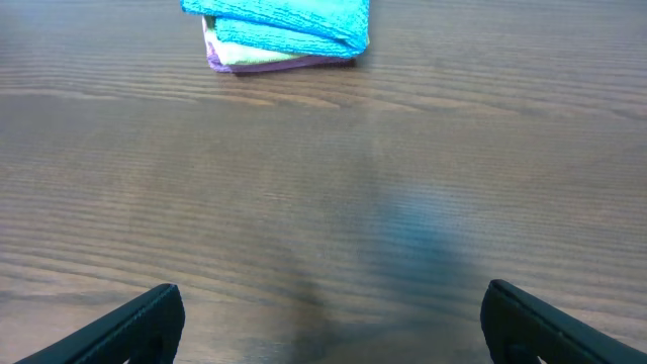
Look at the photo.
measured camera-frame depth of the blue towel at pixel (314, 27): 277 millimeters
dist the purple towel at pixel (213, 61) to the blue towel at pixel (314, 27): 112 millimeters
